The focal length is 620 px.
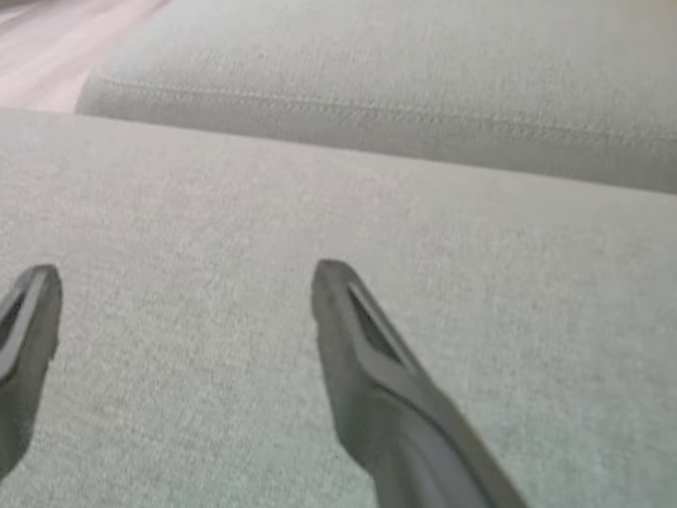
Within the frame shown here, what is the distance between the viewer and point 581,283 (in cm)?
25.5

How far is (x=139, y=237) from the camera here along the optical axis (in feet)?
0.844

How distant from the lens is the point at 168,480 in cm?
16.6

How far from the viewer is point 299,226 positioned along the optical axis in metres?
0.274

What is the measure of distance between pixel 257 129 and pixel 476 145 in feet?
0.542

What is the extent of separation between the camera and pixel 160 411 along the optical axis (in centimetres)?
18.3

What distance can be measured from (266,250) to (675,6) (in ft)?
1.962

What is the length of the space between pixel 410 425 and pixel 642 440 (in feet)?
0.462

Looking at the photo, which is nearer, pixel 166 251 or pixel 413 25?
pixel 166 251

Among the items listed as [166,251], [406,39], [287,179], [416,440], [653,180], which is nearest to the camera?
[416,440]

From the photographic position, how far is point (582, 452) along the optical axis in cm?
18.9

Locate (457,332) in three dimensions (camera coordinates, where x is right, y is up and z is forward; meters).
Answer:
(0.038, -0.026, 0.225)

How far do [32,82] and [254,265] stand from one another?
1387 millimetres

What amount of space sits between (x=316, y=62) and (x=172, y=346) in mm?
374

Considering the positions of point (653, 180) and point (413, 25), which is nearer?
point (653, 180)

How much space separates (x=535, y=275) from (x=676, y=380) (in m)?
0.057

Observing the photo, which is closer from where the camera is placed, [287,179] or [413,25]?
[287,179]

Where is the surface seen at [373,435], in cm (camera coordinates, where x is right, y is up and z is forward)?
(0.4, -2.3, 8.4)

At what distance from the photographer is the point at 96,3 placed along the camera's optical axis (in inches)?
75.51

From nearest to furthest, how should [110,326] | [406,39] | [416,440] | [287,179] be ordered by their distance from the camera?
[416,440] → [110,326] → [287,179] → [406,39]

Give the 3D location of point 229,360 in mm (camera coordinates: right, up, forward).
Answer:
(-35, -35, 203)

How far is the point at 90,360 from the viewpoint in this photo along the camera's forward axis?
7.76 inches

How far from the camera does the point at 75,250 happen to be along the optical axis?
0.806ft
